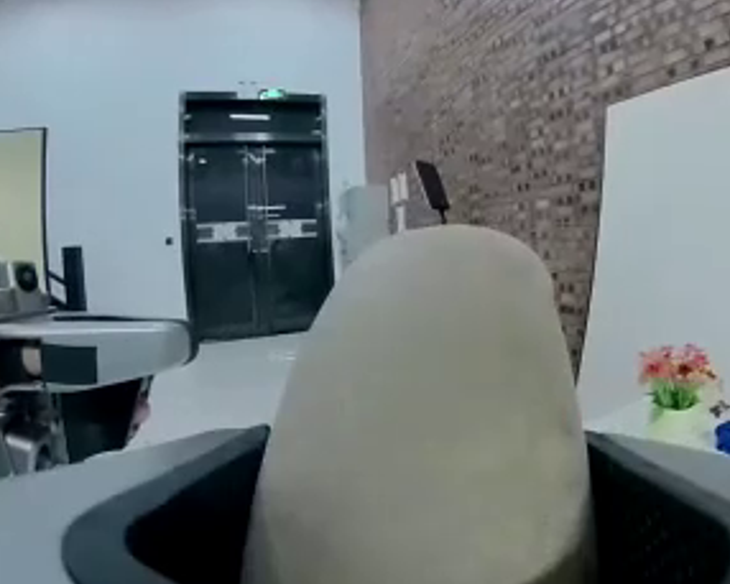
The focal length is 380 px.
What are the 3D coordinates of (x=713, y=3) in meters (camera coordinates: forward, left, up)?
(0.837, -1.264, 1.059)

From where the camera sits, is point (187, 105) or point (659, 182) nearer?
point (659, 182)

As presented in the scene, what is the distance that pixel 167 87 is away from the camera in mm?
4267

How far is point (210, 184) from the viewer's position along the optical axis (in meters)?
4.670

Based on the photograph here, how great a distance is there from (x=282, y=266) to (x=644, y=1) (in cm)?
466.0

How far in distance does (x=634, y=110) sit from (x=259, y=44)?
4.786m

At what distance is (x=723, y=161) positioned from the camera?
2.978ft

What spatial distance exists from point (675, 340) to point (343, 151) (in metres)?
4.636

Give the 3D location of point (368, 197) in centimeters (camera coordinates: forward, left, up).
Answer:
(429.8, -3.1, 107.4)

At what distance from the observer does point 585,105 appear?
1.568m

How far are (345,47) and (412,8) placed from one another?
1.851 metres

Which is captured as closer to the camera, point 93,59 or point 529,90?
point 529,90

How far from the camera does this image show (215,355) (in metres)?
4.393

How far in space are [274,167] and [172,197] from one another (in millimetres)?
1340

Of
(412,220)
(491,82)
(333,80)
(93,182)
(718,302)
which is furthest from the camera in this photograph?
(333,80)

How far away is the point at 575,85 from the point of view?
1598 millimetres

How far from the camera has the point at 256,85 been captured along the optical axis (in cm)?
455.2

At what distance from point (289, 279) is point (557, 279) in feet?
12.410

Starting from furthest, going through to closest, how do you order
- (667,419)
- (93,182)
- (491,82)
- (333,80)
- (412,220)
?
(333,80) → (93,182) → (412,220) → (491,82) → (667,419)

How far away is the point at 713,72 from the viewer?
89.8cm

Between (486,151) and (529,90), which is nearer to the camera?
(529,90)

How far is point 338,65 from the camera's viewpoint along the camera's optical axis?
477.3 cm

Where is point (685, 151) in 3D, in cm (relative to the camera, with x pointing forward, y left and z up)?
(104.7, -115.0, 49.5)
